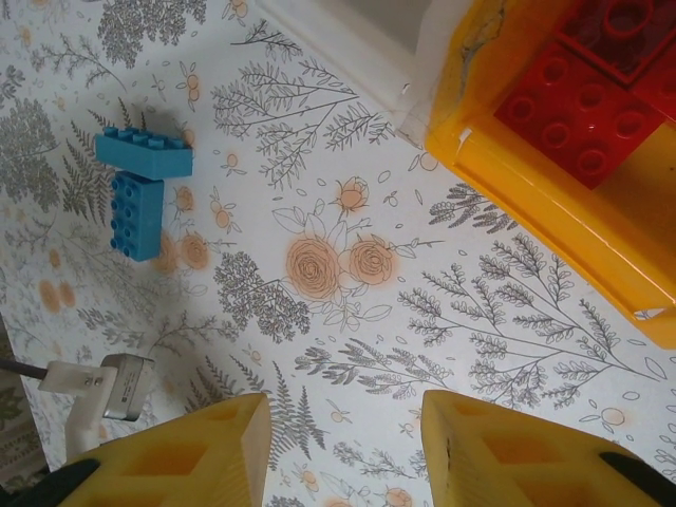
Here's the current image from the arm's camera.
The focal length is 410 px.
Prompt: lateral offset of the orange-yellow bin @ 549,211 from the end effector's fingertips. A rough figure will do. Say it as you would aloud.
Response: Seventy-four millimetres right

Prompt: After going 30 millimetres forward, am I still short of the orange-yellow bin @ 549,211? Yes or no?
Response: Yes

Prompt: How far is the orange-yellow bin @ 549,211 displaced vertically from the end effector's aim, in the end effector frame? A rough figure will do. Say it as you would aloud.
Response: Twenty-three millimetres up

